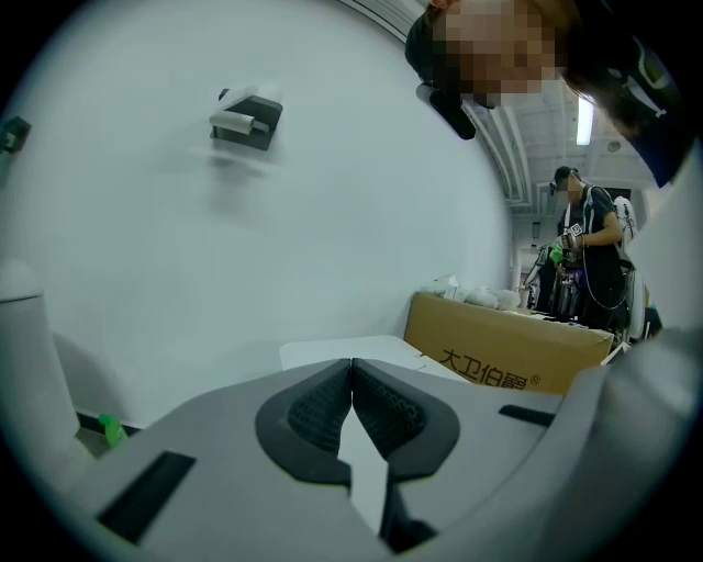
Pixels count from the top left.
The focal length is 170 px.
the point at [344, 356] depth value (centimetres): 38.9
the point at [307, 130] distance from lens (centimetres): 43.3
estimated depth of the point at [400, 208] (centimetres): 68.6
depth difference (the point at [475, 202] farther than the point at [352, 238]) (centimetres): 57.7
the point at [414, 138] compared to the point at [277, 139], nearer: point at [277, 139]
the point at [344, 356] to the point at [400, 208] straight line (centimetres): 63.0
